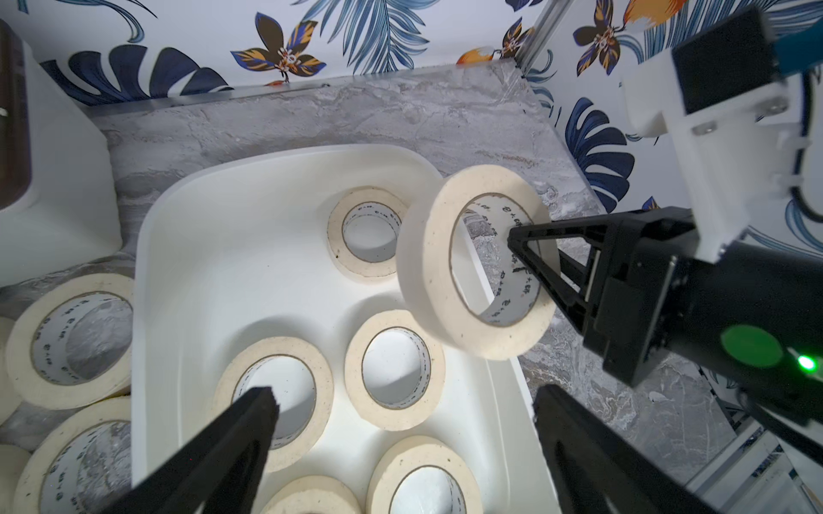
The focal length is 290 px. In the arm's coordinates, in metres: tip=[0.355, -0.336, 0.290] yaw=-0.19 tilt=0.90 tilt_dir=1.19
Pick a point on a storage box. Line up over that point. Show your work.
Storage box: at (231, 249)
Where the gripper would land: (354, 384)
Error right in the image: about -0.160 m
Error up in the image: about 0.145 m
Image right, in the arm's axes = (cos(yaw), sin(yaw)) = (cos(-0.19), sin(-0.19)) = (0.982, -0.189)
Image up, in the arm's axes = (-sin(yaw), cos(yaw)) = (0.189, 0.982)
Move = error right * image right + error up * image up = -0.160 * (0.982, -0.189) + 0.145 * (0.189, 0.982) = (-0.130, 0.173) m
Goal = tip + move = (0.355, -0.336) + (-0.130, 0.173) = (0.225, -0.163) m
Distance to move = sqrt((-0.130)^2 + 0.173^2) = 0.216 m
Lined up to begin with (within 0.02 m)? 0.216 >= 0.02, so no
